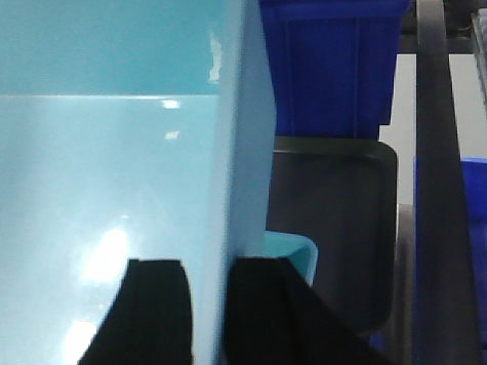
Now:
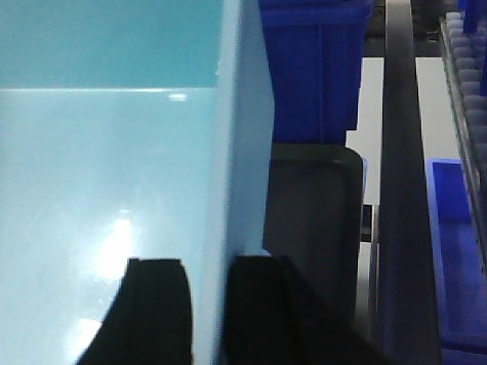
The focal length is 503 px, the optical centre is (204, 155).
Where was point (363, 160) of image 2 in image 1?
[397, 155]
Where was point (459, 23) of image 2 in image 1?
out of view
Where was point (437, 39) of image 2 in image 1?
[468, 35]
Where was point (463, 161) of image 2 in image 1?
out of view
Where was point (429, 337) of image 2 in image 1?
[469, 331]
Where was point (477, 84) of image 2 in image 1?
out of view
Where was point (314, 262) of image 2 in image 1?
[348, 256]
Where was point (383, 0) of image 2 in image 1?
out of view
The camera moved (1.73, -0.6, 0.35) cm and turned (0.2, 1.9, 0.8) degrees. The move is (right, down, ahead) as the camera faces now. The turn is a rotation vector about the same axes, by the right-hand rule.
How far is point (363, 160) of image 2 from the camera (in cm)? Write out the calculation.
Match in image 1: (397, 155)
Lens distortion: small
Corrected for the turn = (397, 155) rotated by (-0.2, -1.9, -0.8) degrees = (378, 154)
Disparity in x = 378 − 363 = 15 px
Pixels from centre = 378 − 204 = 174 px
Depth = (focal length × move right − pixels from centre × move ahead) ÷ disparity = (503 × 1.73 − 174 × 0.35) ÷ 15 = (870.19 − 60.9) ÷ 15 = 809.29 ÷ 15 = 54.0 cm
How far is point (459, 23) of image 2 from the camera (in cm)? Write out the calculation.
Match in image 1: out of view, so can't triangulate
Estimated depth ≈ 85.0 cm
